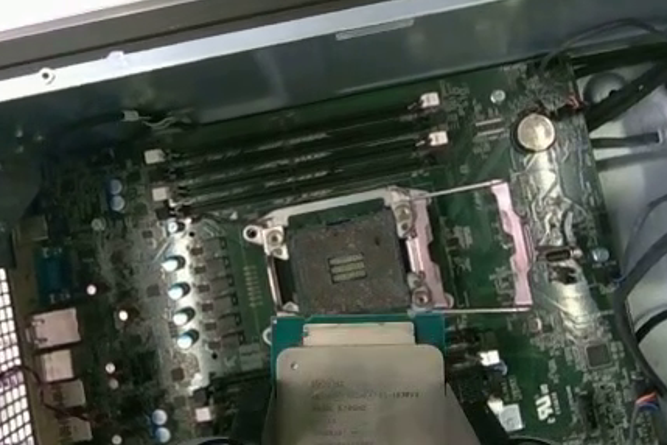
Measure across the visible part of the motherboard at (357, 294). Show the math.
True size ≈ 30.2 cm
Edges: (29, 338), (612, 261)
Apparent size = √((612 - 29)² + (338 - 261)²) = 588 px
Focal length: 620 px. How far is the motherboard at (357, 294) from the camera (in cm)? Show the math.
Distance = focal length · true size / apparent size = 620 · 30.2 / 588 = 31.8 cm
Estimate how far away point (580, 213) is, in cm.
33.1
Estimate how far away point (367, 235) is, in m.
0.330
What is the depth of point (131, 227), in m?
0.335
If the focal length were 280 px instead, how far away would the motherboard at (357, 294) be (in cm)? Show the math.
Distance = focal length · true size / apparent size = 280 · 30.2 / 588 = 14.4 cm
